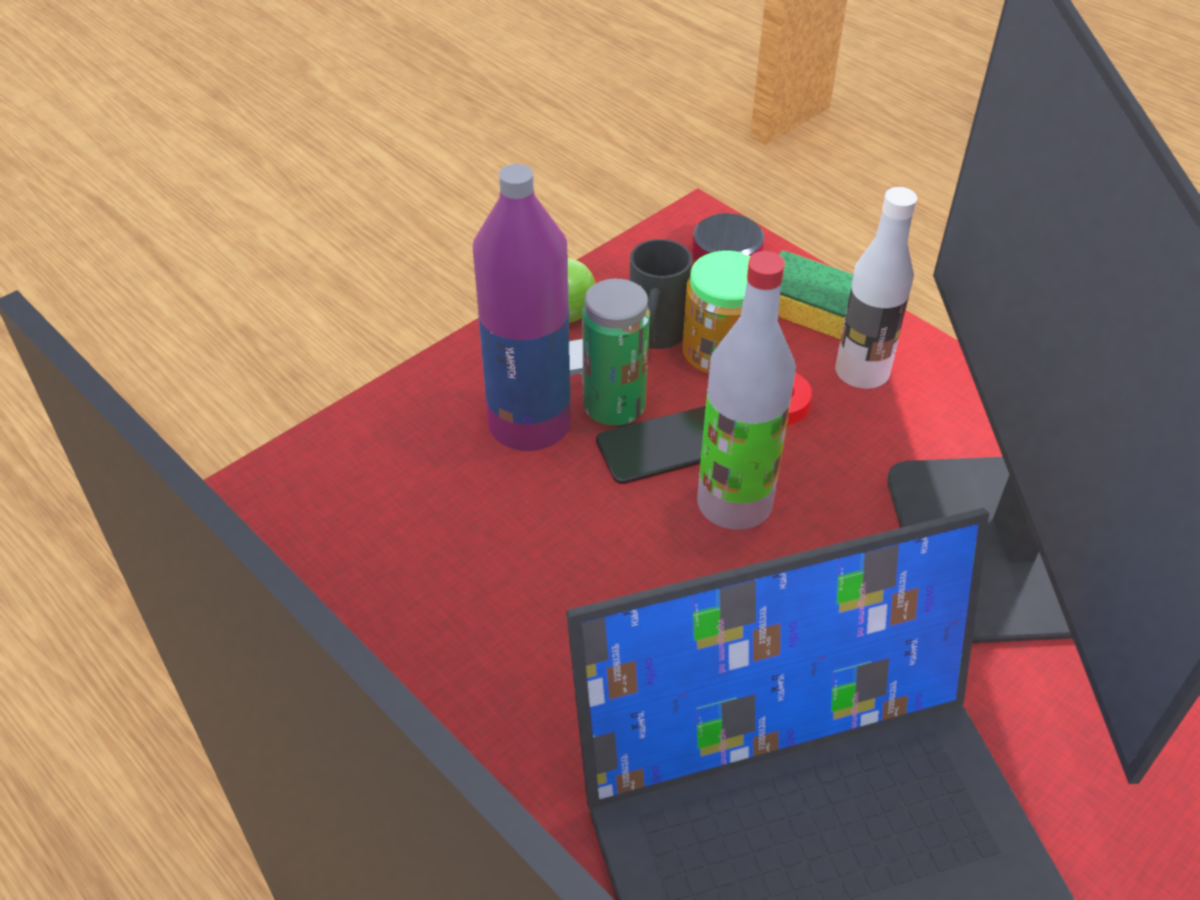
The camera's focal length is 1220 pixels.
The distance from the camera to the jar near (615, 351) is 4.0 ft.
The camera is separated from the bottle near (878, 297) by 4.1 ft.
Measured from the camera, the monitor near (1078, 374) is 3.2 ft away.
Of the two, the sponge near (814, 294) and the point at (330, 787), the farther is the sponge near (814, 294).
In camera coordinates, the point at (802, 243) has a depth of 9.7 ft.
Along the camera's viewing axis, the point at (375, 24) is 12.0 ft out.
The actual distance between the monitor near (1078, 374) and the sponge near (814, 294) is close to 1.5 ft.
